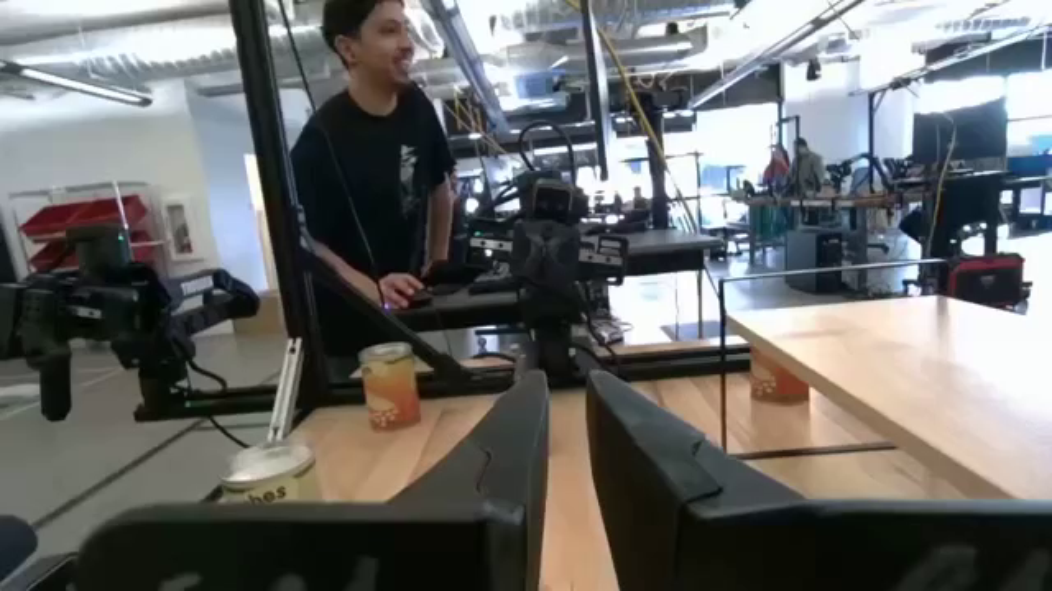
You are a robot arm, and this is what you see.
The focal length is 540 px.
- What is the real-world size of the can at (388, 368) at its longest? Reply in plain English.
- At its longest, the can at (388, 368) measures roughly 4.2 inches.
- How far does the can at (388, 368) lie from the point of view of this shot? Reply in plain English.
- In camera coordinates, the can at (388, 368) has a depth of 26.0 inches.
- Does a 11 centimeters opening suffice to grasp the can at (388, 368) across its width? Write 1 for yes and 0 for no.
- 1
